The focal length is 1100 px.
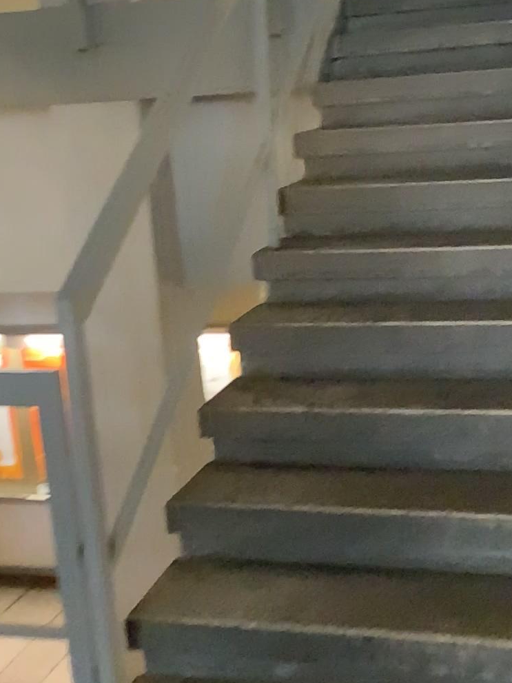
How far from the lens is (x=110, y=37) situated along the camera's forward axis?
441 centimetres

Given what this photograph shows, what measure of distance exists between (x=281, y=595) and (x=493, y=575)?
1.60 ft

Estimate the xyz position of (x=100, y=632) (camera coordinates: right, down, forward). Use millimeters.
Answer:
(-336, 629, 2378)

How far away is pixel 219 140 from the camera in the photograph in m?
4.42

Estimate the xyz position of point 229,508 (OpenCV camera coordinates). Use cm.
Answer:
(-7, 42, 275)

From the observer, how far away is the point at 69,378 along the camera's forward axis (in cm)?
221

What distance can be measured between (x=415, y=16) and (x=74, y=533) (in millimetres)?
2764

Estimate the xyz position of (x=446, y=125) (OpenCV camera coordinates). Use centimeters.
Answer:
(66, -74, 375)

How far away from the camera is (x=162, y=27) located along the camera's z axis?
4.37 meters

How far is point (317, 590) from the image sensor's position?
8.25ft

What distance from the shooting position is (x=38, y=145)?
480 cm

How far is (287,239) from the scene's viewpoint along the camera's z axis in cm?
363

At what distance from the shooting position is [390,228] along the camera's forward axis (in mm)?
3517

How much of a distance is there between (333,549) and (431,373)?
23.5 inches

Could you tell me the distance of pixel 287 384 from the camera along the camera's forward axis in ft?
10.1
